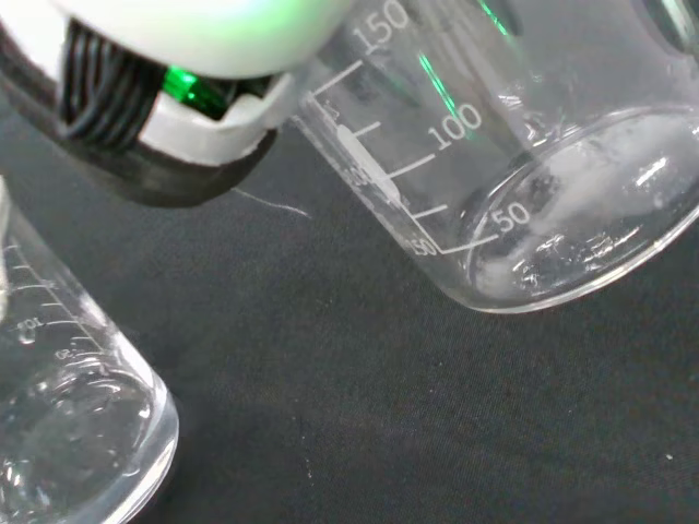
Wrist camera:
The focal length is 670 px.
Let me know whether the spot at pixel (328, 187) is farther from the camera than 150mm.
yes
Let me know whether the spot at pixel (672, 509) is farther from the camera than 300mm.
no
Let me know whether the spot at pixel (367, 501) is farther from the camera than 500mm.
no
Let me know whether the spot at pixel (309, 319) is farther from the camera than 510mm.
no
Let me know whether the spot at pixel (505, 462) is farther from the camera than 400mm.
no
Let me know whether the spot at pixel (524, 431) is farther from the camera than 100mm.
yes
